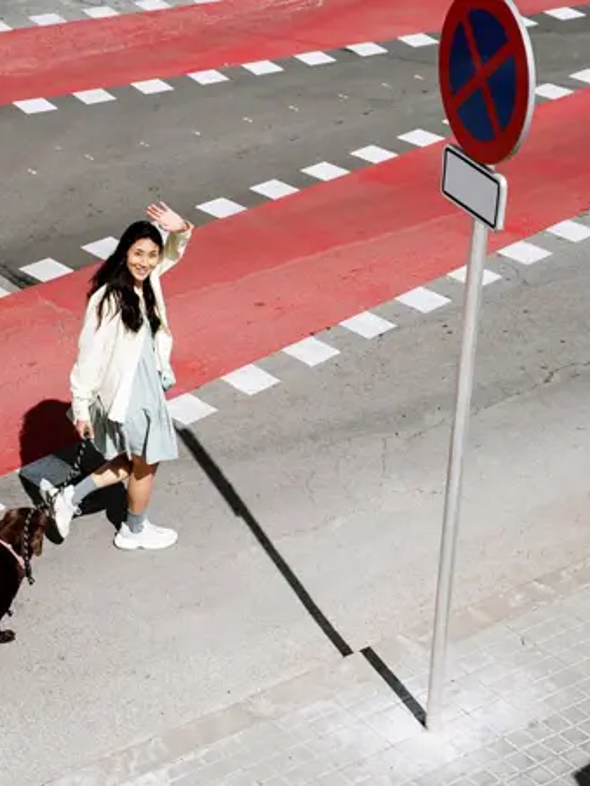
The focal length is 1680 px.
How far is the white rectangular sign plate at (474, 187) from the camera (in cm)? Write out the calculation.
Edge pixels: (445, 146), (502, 229)
Real size ~ 40.6 cm
Apparent size = sqrt((502 - 445)**2 + (229 - 146)**2) = 101 px
Depth = focal length * real size / apparent size = 1680 * 40.6 / 101 = 675.3 cm
